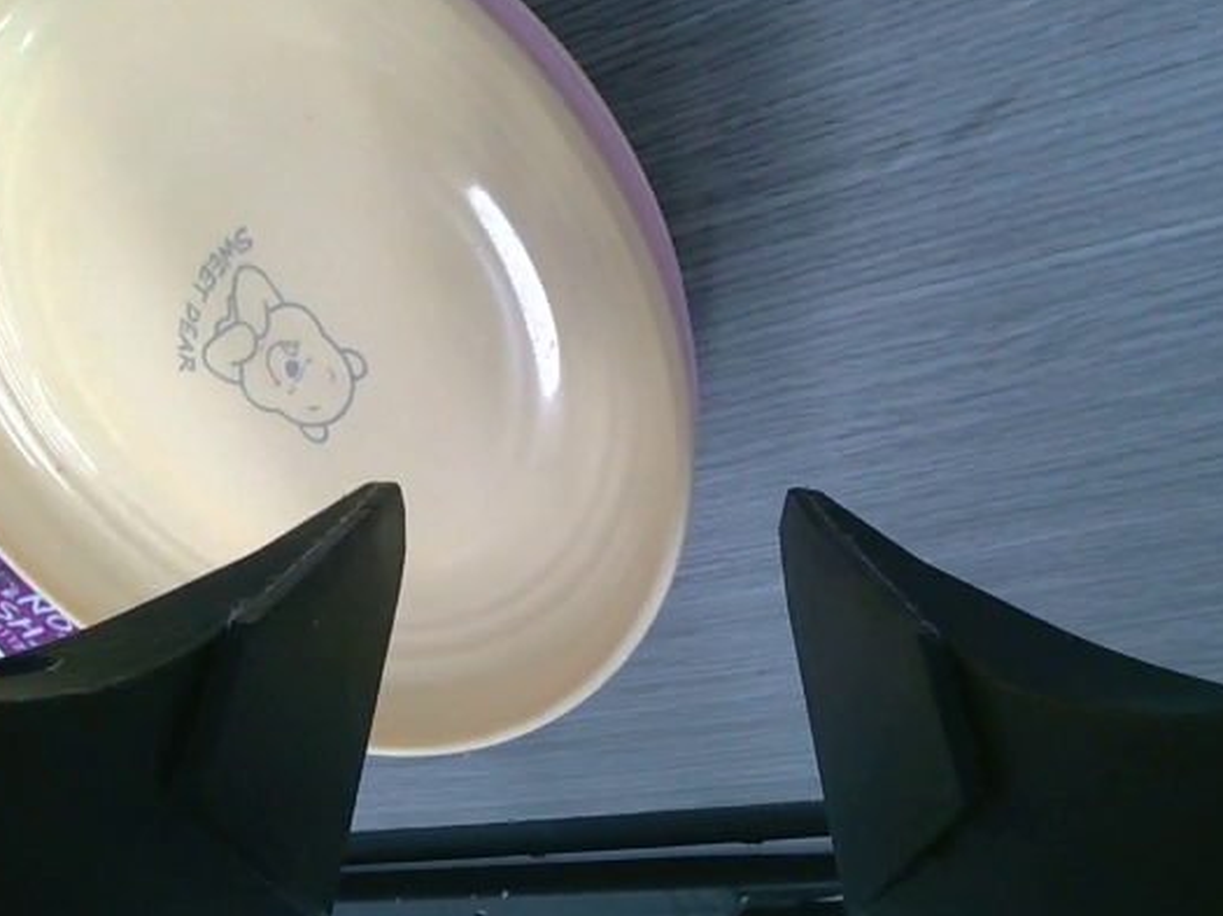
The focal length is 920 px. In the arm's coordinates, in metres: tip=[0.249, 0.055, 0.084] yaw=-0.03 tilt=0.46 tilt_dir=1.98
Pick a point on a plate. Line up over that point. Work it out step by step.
Plate: pixel (252, 220)
Going straight down, the gripper lands at: (628, 407)
Gap right in the picture: about -0.085 m
Gap up in the picture: about 0.028 m
Picture right, in the arm's axes = (cos(yaw), sin(yaw)) = (cos(-0.03), sin(-0.03)) = (1.000, -0.030)
Picture up, in the arm's axes = (-sin(yaw), cos(yaw)) = (0.030, 1.000)
Move = gap right * picture right + gap up * picture up = -0.085 * (1.000, -0.030) + 0.028 * (0.030, 1.000) = (-0.084, 0.031) m
Target = tip + move = (0.249, 0.055) + (-0.084, 0.031) = (0.165, 0.086) m
Length of the move = sqrt((-0.084)^2 + 0.031^2) = 0.090 m
Lined up before the move (within 0.02 m)? 0.090 >= 0.02, so no
